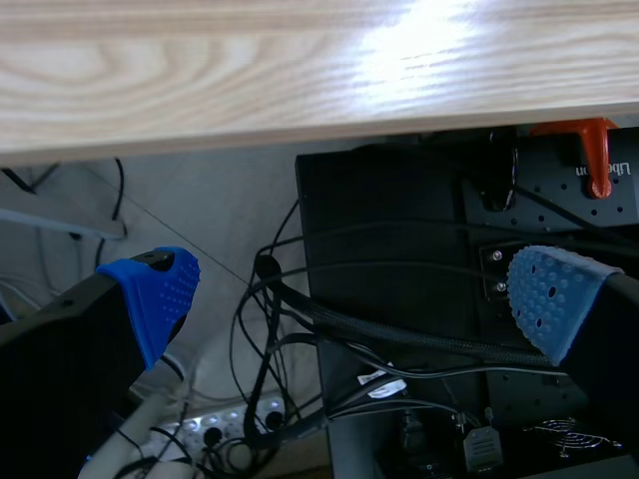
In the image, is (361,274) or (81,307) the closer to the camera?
(81,307)

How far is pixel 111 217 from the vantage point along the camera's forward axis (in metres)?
0.808

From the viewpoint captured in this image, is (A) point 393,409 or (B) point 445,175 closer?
(A) point 393,409

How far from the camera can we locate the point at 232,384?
829 mm

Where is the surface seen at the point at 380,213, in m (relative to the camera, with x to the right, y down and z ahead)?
(0.055, -0.032, 0.372)

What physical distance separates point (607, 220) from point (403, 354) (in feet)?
0.821

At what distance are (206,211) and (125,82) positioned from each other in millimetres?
721

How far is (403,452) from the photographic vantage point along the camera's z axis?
1.134 feet

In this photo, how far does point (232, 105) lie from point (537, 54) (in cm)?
12.2

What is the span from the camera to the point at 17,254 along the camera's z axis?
0.785 meters

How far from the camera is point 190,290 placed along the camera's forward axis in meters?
0.109

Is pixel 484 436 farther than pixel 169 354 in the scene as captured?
No

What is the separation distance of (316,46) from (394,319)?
279 millimetres

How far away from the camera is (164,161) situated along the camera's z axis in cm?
82.4

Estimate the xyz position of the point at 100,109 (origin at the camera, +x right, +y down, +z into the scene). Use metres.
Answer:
(-0.076, -0.047, 0.132)

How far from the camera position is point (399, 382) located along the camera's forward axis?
0.346m

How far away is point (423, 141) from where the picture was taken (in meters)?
0.392
